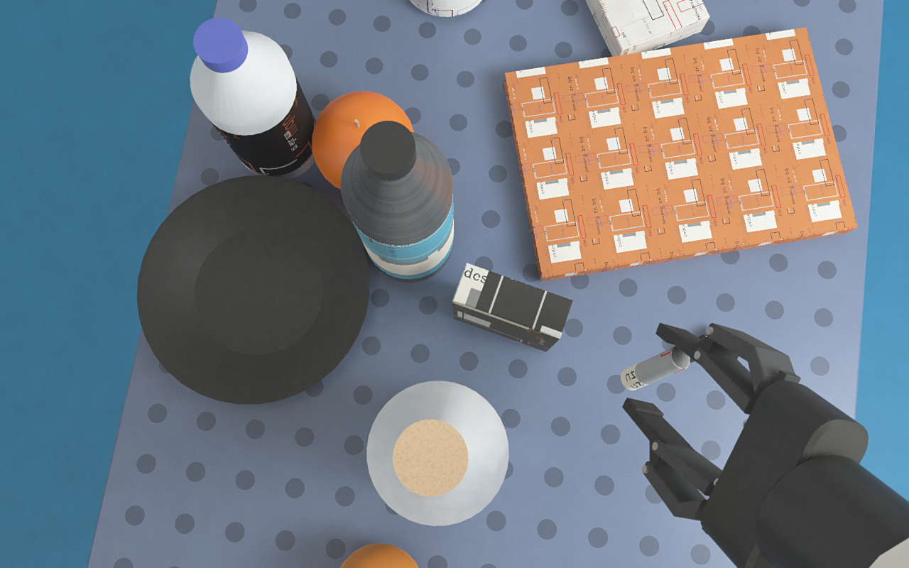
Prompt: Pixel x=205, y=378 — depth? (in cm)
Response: 61.4

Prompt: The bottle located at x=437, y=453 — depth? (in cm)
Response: 32.4

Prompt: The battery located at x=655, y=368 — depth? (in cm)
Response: 49.1

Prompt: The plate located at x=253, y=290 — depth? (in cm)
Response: 63.9

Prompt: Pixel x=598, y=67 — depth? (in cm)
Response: 65.6

